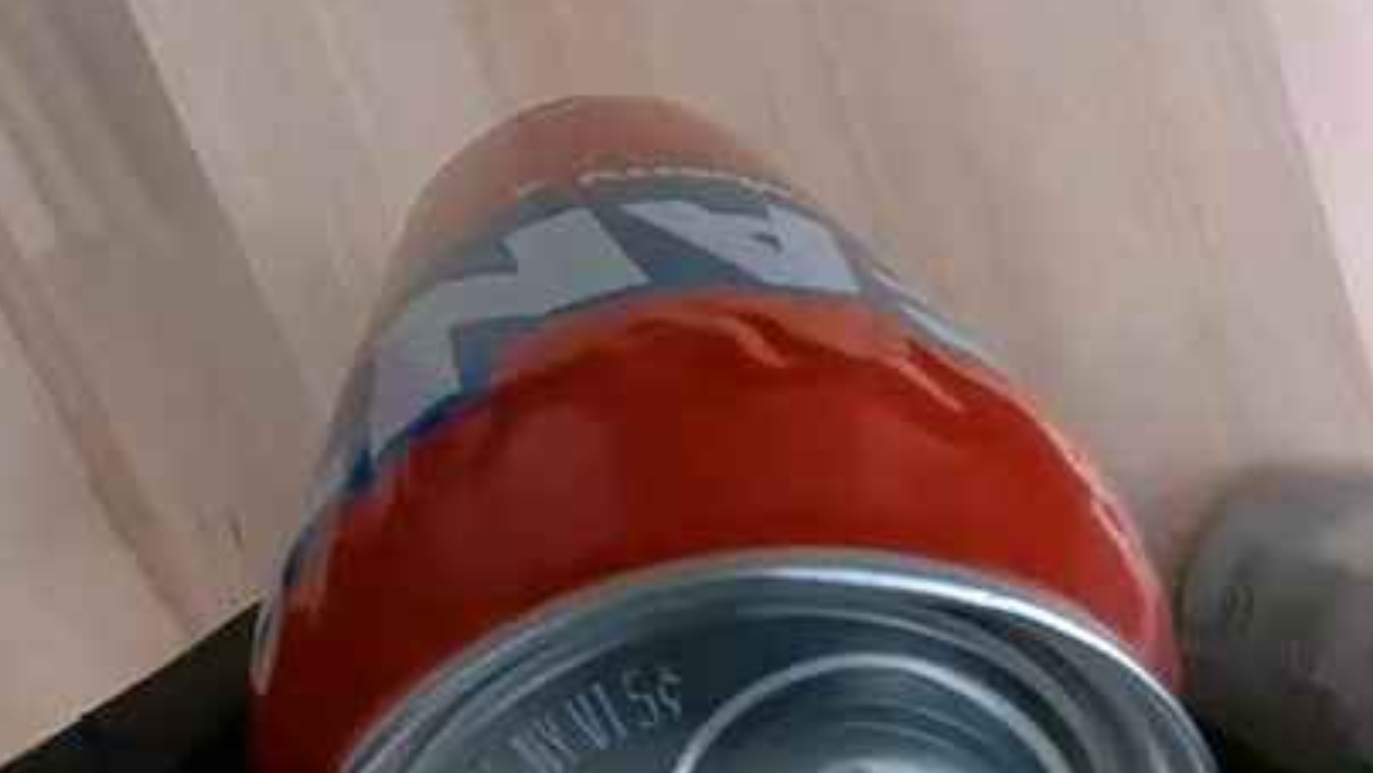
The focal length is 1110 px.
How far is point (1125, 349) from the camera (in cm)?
21.5
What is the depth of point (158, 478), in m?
0.253
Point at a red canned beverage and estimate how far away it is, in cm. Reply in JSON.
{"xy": [734, 771], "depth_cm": 6.4}
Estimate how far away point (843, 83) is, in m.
0.205
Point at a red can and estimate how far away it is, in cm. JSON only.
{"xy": [659, 386], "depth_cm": 6.6}
